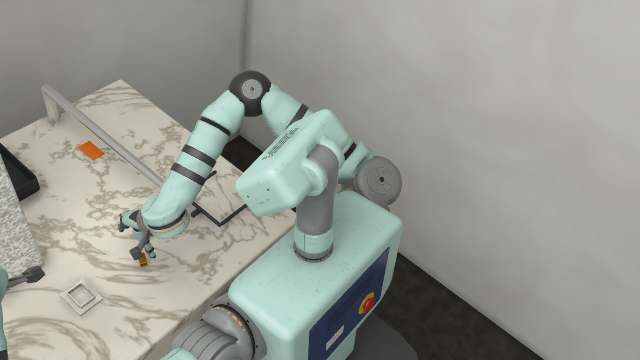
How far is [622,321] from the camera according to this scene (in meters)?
1.905

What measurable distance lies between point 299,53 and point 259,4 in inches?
9.83

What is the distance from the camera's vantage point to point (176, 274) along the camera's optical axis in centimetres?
128.0

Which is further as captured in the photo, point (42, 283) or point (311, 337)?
point (42, 283)

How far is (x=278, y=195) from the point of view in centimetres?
77.9

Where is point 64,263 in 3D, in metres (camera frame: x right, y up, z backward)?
(-0.570, -0.186, -1.257)

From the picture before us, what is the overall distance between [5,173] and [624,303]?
6.011ft

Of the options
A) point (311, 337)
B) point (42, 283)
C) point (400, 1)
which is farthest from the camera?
point (400, 1)

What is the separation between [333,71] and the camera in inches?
85.03

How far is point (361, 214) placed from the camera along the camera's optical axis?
1.029 meters

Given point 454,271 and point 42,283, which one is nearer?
point 42,283

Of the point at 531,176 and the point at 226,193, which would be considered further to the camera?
the point at 531,176

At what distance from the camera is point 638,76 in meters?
1.454

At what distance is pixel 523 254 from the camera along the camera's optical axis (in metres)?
2.031

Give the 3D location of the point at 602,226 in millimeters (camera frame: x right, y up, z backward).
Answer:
(881, -145, -1759)

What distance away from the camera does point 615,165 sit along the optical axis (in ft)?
5.328

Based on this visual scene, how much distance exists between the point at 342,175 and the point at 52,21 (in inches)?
41.56

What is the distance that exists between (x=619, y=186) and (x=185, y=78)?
62.26 inches

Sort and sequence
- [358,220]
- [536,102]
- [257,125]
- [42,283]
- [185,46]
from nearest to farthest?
[358,220] → [42,283] → [536,102] → [185,46] → [257,125]

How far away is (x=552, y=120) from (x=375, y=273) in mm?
945

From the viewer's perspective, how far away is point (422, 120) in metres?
2.003

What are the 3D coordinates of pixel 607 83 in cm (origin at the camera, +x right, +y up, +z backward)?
(77.2, 25.9, -151.5)

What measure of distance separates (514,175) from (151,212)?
126.9cm
